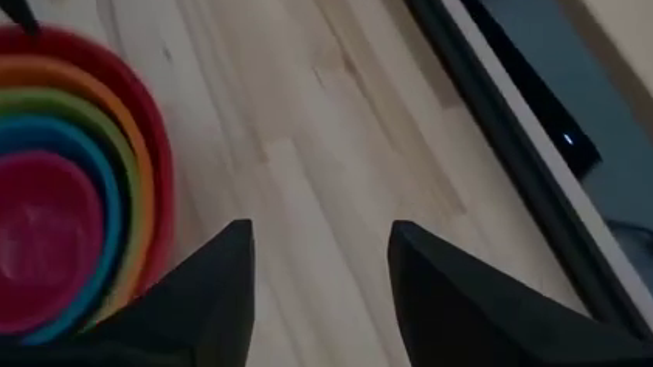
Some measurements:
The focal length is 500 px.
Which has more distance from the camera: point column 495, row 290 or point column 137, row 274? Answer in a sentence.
Point column 137, row 274 is deeper.
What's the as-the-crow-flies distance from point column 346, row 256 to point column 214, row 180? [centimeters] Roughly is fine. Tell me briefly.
About 11 centimetres.
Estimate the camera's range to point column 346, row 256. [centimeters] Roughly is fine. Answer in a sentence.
It's 36 centimetres away.
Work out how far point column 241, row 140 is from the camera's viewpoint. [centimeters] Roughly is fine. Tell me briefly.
39 centimetres from the camera.
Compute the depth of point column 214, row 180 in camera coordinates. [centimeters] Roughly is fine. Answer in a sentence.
I'd say 38 centimetres.
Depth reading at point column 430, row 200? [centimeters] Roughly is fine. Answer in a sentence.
The camera is 37 centimetres from point column 430, row 200.
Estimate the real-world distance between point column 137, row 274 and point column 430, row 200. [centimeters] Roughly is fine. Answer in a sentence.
That's roughly 21 centimetres.
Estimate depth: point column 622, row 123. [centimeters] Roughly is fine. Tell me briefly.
Maybe 38 centimetres.
